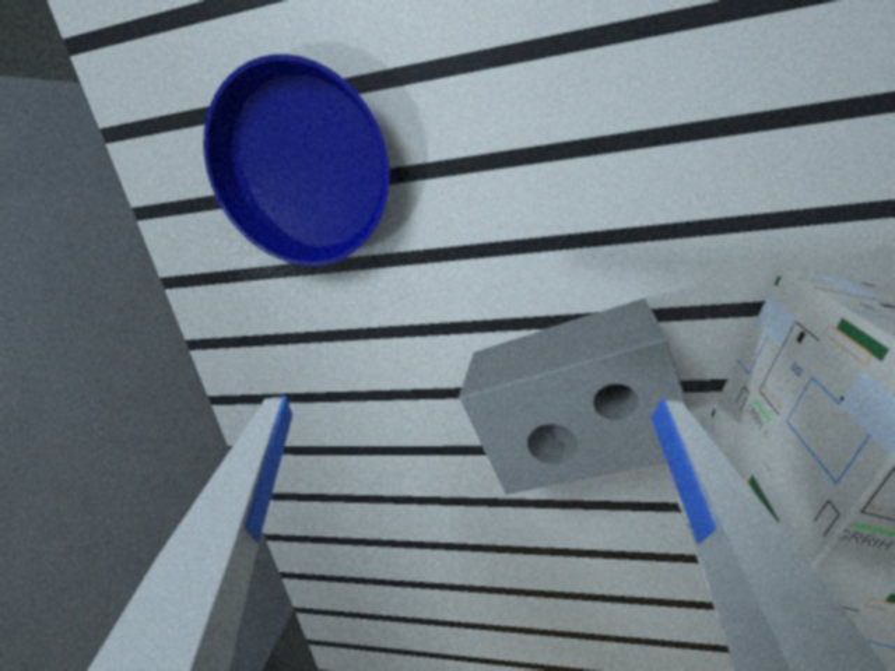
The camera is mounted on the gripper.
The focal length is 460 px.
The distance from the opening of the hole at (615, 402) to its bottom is 20 mm.
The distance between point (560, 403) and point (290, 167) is 137 mm.
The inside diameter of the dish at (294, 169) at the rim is 70 mm.
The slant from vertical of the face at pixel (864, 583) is 90°.
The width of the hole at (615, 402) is 15 mm.
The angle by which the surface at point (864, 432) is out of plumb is 0°.
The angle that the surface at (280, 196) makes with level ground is 0°.
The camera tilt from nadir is 27°.
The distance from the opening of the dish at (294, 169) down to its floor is 9 mm.
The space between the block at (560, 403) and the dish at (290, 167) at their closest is 64 mm.
